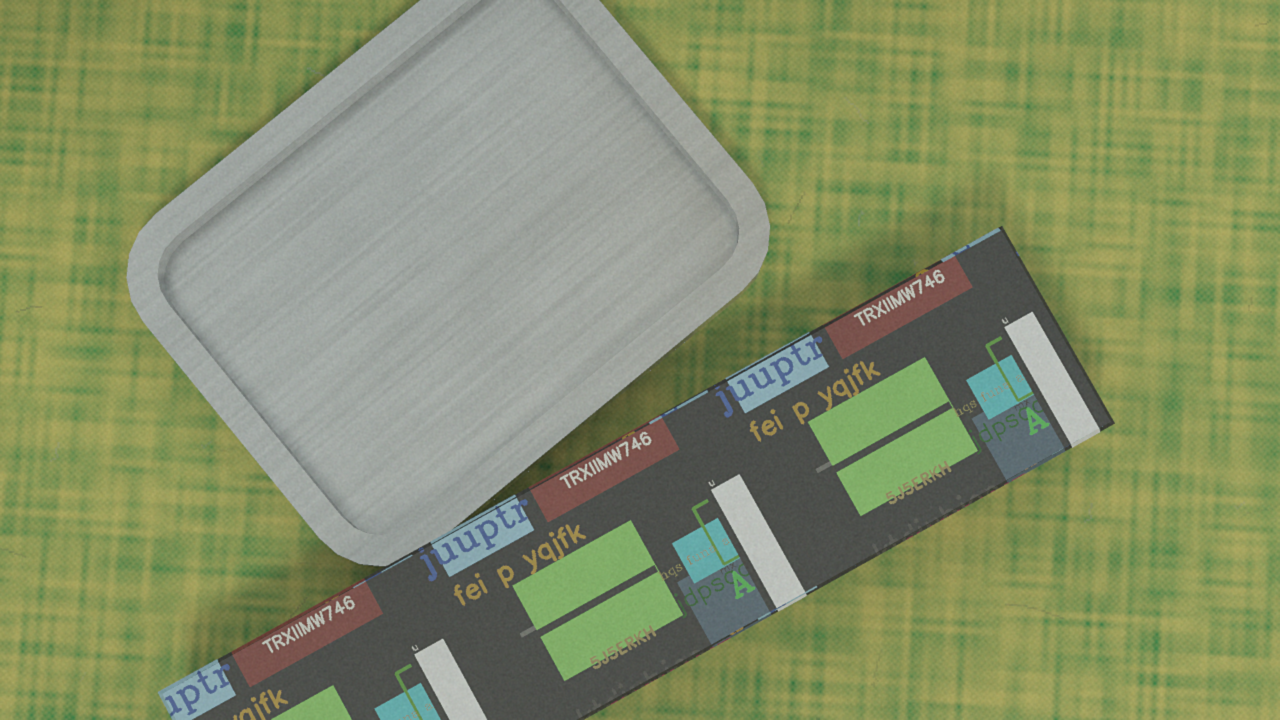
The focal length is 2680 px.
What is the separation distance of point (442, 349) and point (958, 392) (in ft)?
0.377

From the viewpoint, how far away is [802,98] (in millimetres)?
597

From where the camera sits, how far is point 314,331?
1.932ft

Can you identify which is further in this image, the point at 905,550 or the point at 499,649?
the point at 905,550

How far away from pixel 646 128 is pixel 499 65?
36 millimetres

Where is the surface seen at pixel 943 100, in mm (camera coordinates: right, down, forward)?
(68, -58, 597)

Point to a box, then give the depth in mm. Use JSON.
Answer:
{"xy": [691, 517], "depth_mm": 552}

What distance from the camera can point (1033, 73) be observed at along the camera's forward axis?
597 mm

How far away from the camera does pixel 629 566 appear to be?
0.551 metres

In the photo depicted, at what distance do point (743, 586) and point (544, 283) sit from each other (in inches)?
3.38

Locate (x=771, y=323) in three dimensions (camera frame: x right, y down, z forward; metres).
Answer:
(0.029, -0.008, 0.592)

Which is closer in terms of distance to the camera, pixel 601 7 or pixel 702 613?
pixel 702 613

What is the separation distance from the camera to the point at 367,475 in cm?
58.6

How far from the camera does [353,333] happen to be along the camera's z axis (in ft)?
1.932

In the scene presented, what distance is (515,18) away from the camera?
0.595 m

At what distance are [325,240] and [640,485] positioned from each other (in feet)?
0.312

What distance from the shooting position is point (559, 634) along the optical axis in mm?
550
